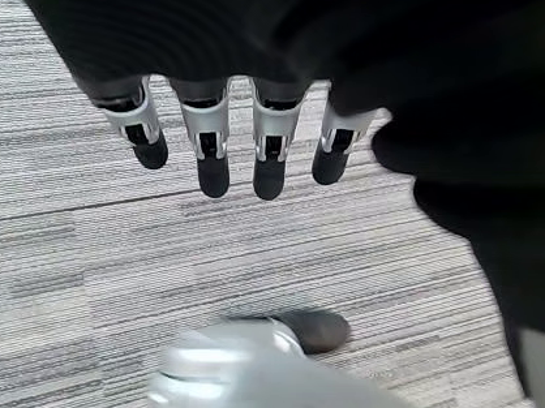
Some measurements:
farther from lens, point (20,333) or point (447,247) - point (447,247)
camera depth of point (26,326) - 19.1 inches
point (269,316) distance from viewpoint - 21.9 inches
depth to point (88,167) - 22.0 inches
point (88,167) / point (20,333) distance - 9.2 inches
nearer item, point (326,210) vs point (273,391) - point (273,391)
